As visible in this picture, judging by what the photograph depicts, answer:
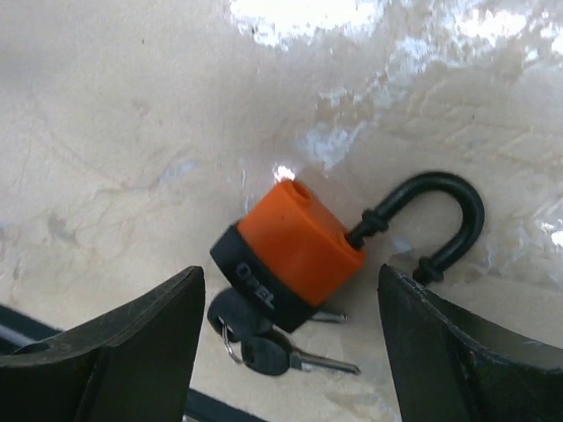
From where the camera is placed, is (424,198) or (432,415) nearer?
(432,415)

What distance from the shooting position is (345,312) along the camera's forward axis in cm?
16.1

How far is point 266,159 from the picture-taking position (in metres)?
0.158

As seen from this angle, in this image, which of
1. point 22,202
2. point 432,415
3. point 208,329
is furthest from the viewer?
point 22,202

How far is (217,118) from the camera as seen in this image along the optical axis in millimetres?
163

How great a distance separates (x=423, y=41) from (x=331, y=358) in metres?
0.127

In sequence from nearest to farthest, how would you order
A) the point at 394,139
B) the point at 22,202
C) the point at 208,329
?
the point at 394,139 < the point at 208,329 < the point at 22,202

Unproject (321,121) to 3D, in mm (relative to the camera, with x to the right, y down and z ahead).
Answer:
(14, -32, 145)

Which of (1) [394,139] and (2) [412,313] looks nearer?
(2) [412,313]

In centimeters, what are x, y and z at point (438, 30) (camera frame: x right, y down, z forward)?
(4.8, -5.5, 12.2)

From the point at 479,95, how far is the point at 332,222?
6.3 cm

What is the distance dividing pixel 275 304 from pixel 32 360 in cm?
9.2

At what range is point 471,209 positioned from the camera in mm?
128

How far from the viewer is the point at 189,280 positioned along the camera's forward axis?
0.417 ft

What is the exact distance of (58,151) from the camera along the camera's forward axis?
0.207 m

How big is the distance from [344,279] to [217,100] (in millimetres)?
85

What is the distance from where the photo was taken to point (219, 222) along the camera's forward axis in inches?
6.90

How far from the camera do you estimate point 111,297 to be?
21.9cm

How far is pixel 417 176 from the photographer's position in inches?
5.30

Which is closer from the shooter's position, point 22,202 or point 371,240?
point 371,240

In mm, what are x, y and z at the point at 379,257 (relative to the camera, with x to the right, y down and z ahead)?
(37, 17, 148)

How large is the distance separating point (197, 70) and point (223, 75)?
1.2 cm

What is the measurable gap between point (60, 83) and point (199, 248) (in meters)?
0.103
